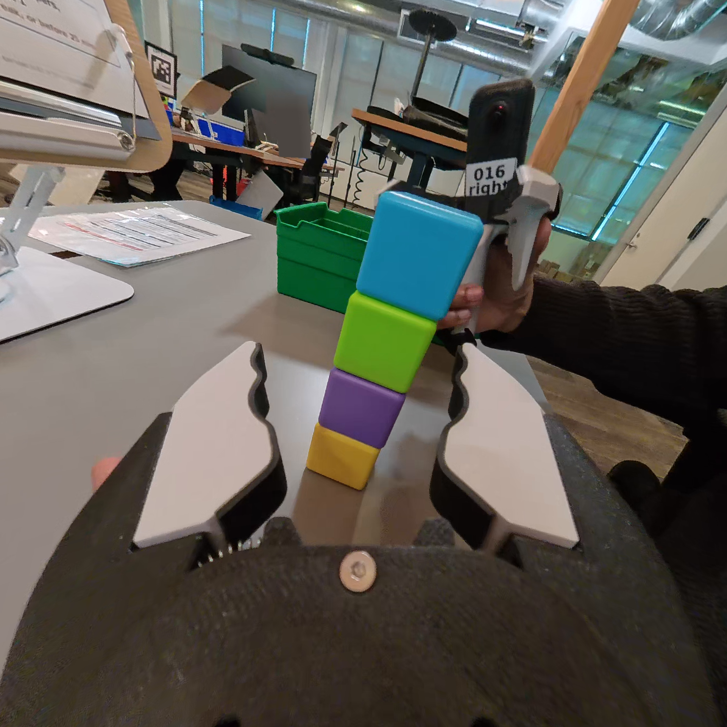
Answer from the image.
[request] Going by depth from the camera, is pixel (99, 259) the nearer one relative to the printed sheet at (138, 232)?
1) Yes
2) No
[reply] 1
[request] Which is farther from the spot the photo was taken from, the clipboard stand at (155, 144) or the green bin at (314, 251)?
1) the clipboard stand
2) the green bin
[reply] 2
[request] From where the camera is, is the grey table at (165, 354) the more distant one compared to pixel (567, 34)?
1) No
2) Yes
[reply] 1
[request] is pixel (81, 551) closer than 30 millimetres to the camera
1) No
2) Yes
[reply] 1
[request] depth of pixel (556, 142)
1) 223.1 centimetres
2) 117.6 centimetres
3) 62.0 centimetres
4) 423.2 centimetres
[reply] 1
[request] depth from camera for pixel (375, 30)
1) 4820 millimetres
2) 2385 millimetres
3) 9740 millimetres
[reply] 1
